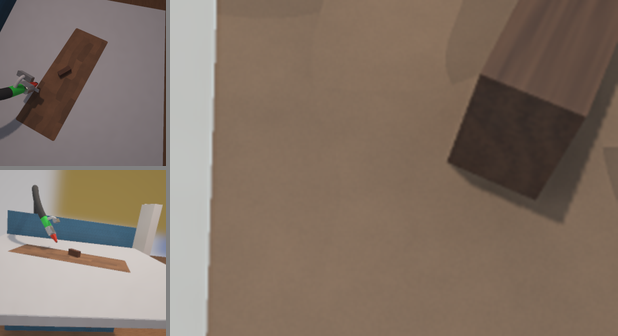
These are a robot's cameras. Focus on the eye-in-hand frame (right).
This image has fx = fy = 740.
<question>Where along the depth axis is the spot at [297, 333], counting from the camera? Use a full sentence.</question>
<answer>The picture puts the spot at [297, 333] at a depth of 164 millimeters.</answer>
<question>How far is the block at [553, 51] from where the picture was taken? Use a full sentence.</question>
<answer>Looking through the camera, the block at [553, 51] is about 177 millimeters away.</answer>
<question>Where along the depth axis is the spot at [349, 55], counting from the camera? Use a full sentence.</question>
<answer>The picture puts the spot at [349, 55] at a depth of 214 millimeters.</answer>
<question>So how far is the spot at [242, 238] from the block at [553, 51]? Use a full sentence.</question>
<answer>The real-world distance between the spot at [242, 238] and the block at [553, 51] is approximately 84 millimeters.</answer>
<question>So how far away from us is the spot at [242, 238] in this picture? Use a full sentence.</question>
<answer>From the lens, the spot at [242, 238] is about 176 millimeters away.</answer>
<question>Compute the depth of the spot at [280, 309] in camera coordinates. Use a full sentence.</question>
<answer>The camera sees the spot at [280, 309] at a depth of 166 millimeters.</answer>
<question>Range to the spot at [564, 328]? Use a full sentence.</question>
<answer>From the look of it, the spot at [564, 328] is 175 millimeters from the camera.</answer>
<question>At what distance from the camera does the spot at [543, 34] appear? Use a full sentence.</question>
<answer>The estimated depth of the spot at [543, 34] from the camera is 180 millimeters.</answer>
